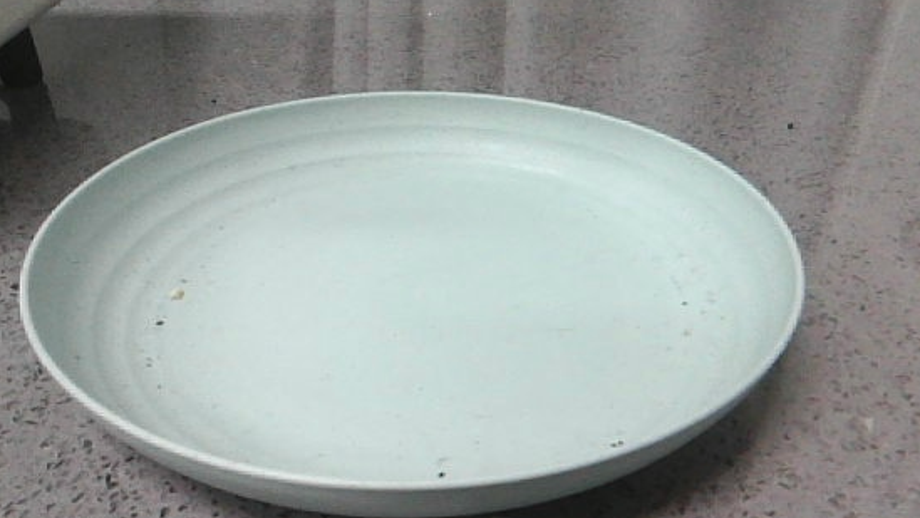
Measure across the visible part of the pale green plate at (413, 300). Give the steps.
True size ≈ 18.2 cm
Edge pixels: (20, 305), (803, 305)
Size in the image = 803 − 20 = 783 px
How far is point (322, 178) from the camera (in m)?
0.294
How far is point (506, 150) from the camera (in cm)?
30.4
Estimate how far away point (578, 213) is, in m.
0.280
